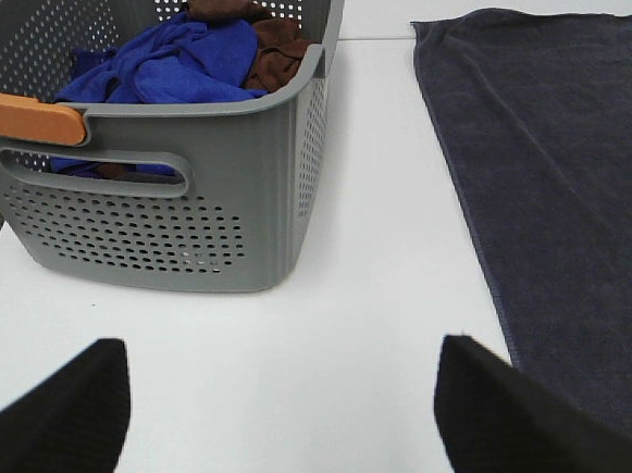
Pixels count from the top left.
Query: For the gripper to line up with the orange handle at (8, 110), what vertical move in the tool frame is needed, in centimetres? No need to be exact.
Result: up: 3
Query: For alignment with the orange handle at (8, 110), what lateral step should the arm take, in centimetres? No need to be exact.
Result: left: 14
Query: Lateral offset direction of the grey basket at (175, 225) relative to the TCP: left or right?
Result: left
